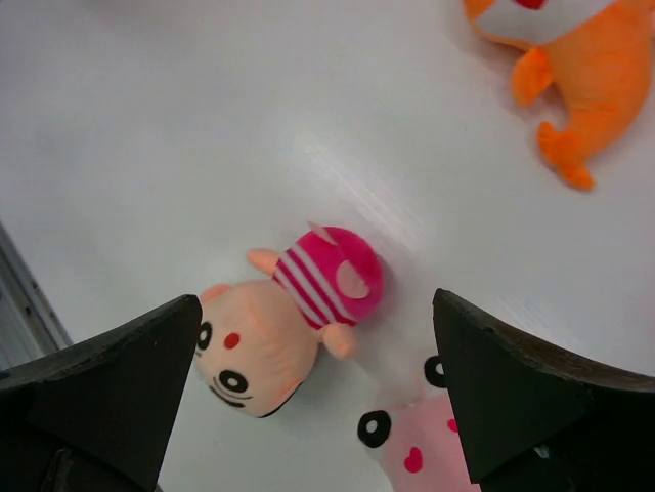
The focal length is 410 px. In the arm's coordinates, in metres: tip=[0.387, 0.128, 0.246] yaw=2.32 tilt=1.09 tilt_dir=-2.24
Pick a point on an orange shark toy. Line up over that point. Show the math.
Orange shark toy: pixel (585, 46)
Going straight down, the gripper lands at: (393, 317)
Gap right in the image: about 0.154 m
Gap up in the image: about 0.186 m
Image right, in the arm's axes = (cos(yaw), sin(yaw)) = (cos(2.32), sin(2.32)) = (-0.681, 0.732)
Image up, in the arm's axes = (-sin(yaw), cos(yaw)) = (-0.732, -0.681)
Move = gap right * image right + gap up * image up = 0.154 * (-0.681, 0.732) + 0.186 * (-0.732, -0.681) = (-0.241, -0.014) m
Target = tip + move = (0.387, 0.128) + (-0.241, -0.014) = (0.146, 0.114) m
Length of the move = sqrt((-0.241)^2 + (-0.014)^2) = 0.241 m
Lined up already (within 0.02 m)? 0.241 >= 0.02, so no
